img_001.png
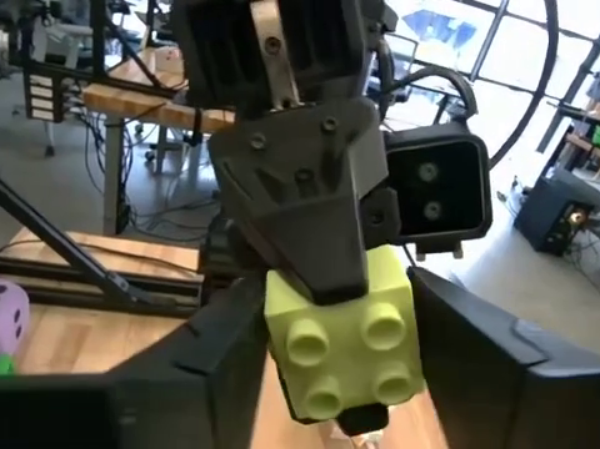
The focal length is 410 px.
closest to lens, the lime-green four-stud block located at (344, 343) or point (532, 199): the lime-green four-stud block located at (344, 343)
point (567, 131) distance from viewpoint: 3.58 m
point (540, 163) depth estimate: 3.99 m
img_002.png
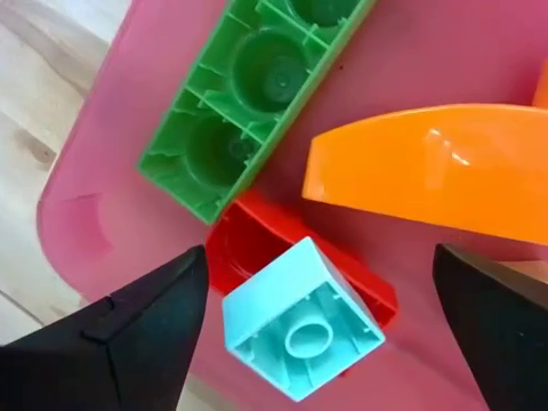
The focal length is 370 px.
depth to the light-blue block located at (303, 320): 0.09 m
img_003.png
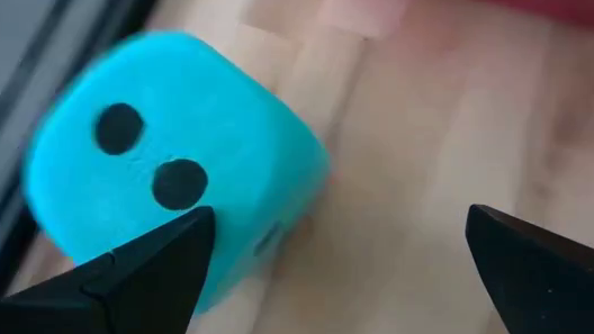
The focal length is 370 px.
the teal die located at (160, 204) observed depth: 0.11 m
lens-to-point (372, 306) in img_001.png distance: 0.09 m
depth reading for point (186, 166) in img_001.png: 2.89 m
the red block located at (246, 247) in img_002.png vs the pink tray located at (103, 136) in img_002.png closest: the red block
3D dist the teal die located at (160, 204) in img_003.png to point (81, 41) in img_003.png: 0.15 m
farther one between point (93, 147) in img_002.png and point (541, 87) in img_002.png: point (93, 147) in img_002.png
